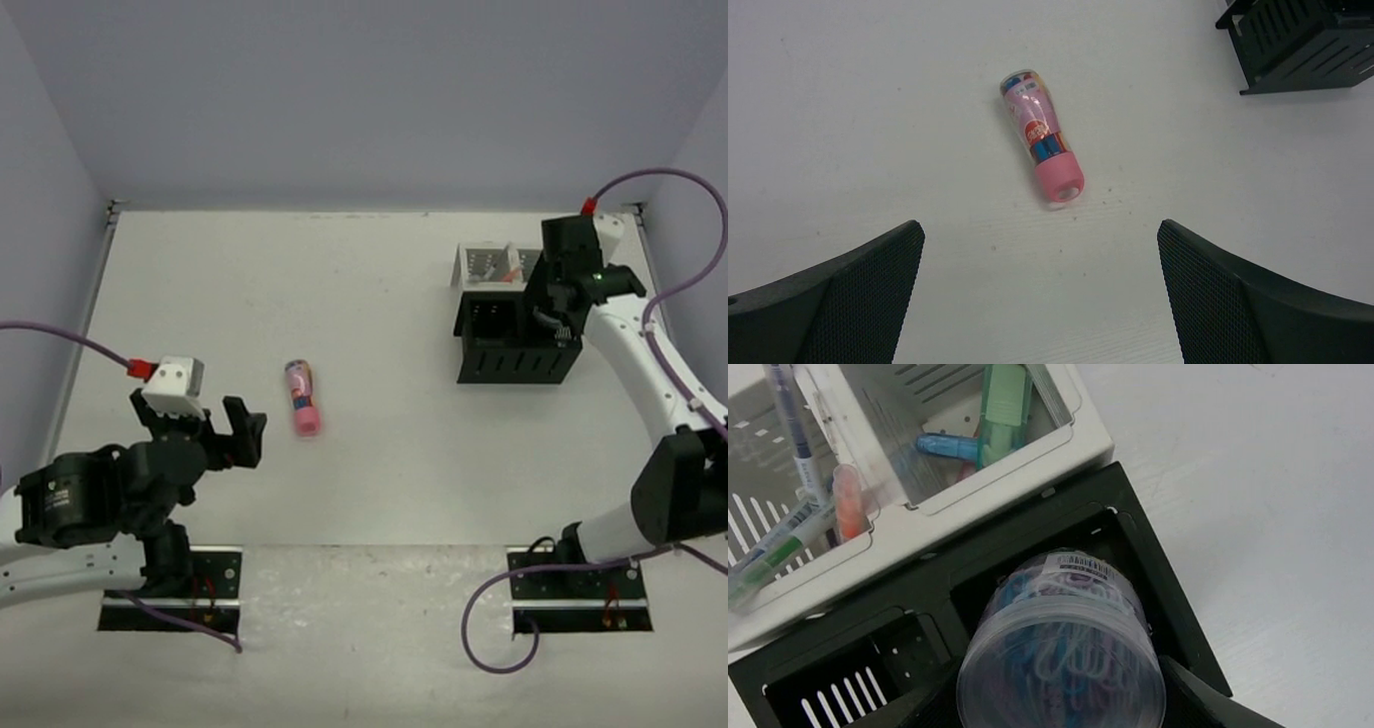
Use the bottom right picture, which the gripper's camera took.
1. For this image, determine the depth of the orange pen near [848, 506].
Roughly 17.9 centimeters.
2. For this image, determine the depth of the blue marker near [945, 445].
Roughly 25.0 centimeters.
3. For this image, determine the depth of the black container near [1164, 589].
Roughly 18.7 centimeters.
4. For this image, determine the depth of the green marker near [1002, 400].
Roughly 24.8 centimeters.
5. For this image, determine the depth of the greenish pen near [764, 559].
Roughly 19.6 centimeters.
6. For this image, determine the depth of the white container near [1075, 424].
Roughly 18.4 centimeters.
